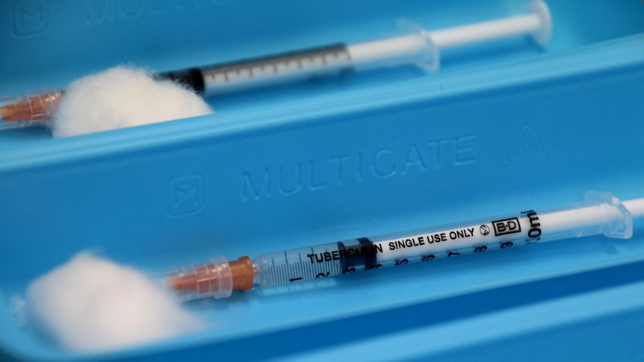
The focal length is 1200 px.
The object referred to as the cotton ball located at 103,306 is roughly 3.5 cm long.
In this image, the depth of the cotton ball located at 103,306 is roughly 24.0 cm.
